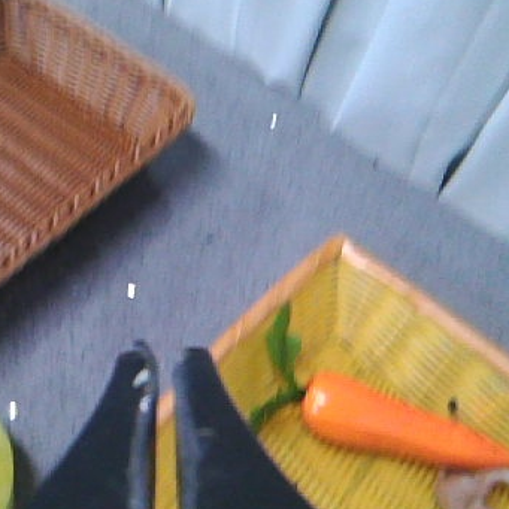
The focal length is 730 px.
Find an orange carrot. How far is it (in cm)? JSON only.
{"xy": [342, 409], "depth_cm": 46.9}
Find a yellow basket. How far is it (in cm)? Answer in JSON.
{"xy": [363, 323], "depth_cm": 52.4}
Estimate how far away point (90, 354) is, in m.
0.521
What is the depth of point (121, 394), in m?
0.095
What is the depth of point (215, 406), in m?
0.092
